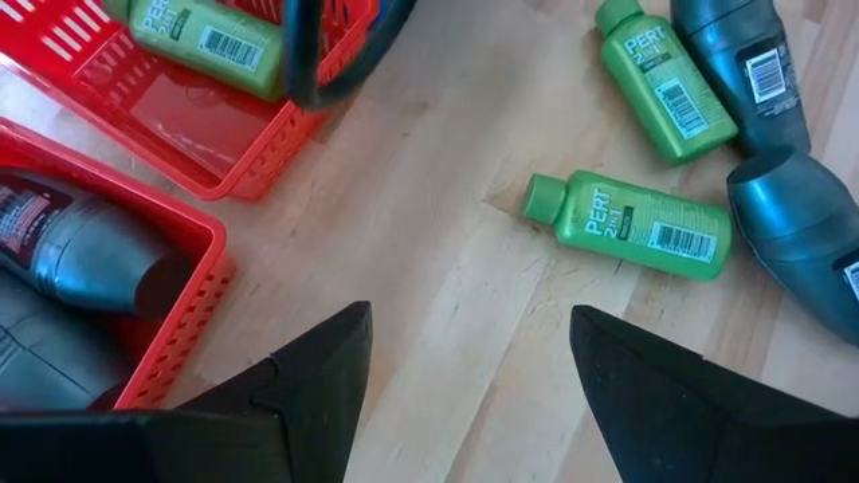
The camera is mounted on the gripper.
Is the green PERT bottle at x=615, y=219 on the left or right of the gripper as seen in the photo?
right

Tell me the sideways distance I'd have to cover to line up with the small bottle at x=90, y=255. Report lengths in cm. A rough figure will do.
15 centimetres left

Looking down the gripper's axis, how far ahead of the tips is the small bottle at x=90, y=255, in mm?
roughly 62 millimetres

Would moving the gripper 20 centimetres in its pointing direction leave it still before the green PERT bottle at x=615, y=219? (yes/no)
no

